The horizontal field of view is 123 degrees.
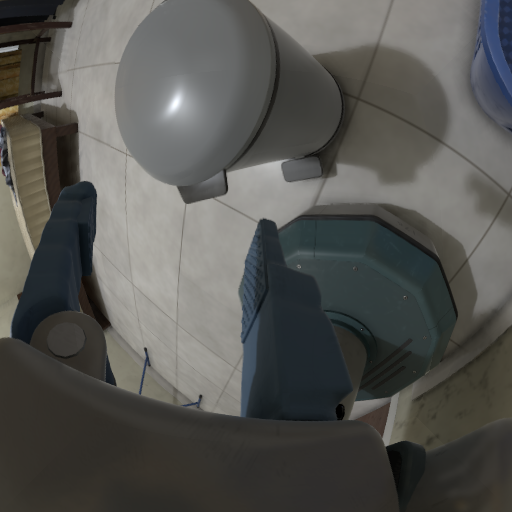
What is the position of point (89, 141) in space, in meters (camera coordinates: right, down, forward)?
(-0.914, -0.628, 0.973)

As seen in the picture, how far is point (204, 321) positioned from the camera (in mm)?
1052

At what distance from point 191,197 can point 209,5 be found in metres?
0.212

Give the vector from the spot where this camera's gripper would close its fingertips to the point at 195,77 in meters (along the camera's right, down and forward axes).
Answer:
(-0.050, -0.145, 0.017)

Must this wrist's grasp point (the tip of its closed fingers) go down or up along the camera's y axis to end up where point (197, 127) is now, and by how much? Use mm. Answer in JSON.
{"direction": "up", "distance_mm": 107}

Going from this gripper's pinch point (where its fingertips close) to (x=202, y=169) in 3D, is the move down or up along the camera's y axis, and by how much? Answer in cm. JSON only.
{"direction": "up", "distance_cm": 7.7}

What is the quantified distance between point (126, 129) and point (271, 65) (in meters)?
0.193

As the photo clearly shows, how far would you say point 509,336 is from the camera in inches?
11.93

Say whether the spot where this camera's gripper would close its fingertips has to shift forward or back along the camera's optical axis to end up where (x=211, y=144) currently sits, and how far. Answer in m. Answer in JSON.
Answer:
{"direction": "forward", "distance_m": 0.053}

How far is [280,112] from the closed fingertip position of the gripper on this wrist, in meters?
0.151

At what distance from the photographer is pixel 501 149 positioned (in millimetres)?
263

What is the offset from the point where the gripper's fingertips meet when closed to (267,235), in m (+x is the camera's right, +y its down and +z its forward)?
(0.009, 0.000, -0.028)

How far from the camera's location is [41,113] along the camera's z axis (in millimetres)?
1257

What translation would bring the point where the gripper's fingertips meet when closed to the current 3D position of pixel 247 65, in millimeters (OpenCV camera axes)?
(-4, -145, 5)

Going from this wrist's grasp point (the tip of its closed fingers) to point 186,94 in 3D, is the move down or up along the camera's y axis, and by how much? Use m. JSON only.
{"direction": "up", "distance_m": 0.134}

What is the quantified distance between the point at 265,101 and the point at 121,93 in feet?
0.625

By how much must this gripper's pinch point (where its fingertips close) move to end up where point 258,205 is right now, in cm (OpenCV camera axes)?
(1.0, -12.9, 49.6)

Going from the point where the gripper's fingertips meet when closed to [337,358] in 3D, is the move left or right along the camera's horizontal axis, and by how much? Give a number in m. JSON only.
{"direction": "right", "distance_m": 0.025}

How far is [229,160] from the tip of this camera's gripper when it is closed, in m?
0.109

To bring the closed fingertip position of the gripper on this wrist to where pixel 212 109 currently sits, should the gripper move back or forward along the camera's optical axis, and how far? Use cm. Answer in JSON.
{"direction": "forward", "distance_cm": 3.1}
